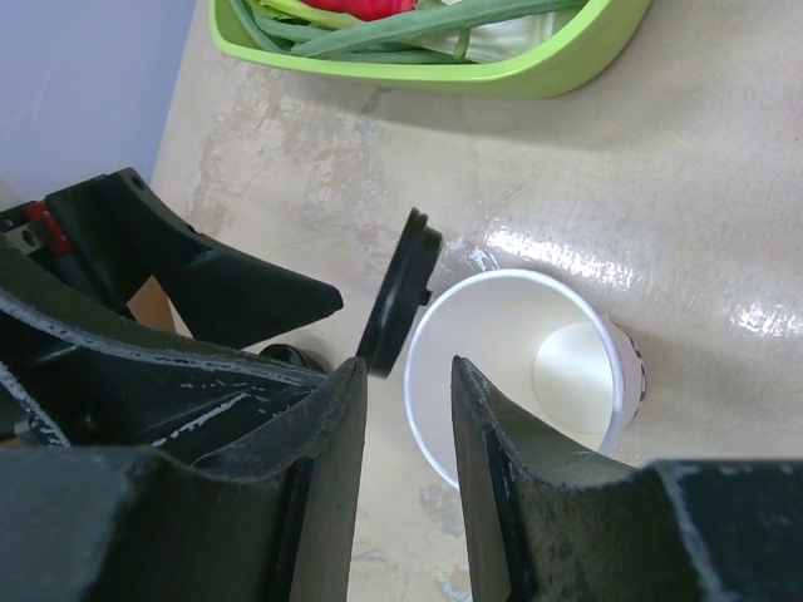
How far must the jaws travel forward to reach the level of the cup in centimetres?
approximately 7.5cm
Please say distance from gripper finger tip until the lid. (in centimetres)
approximately 8.7cm
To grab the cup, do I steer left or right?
right
